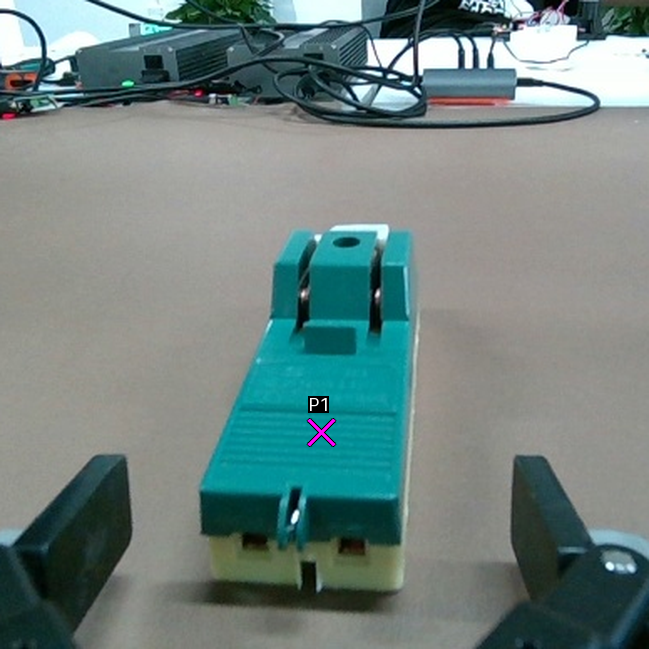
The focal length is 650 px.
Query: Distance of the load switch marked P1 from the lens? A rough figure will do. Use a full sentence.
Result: From where the picture was taken, the load switch marked P1 is about 15 centimeters away.
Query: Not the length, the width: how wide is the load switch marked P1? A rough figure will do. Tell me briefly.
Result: The load switch marked P1 is roughly 4 centimeters across.
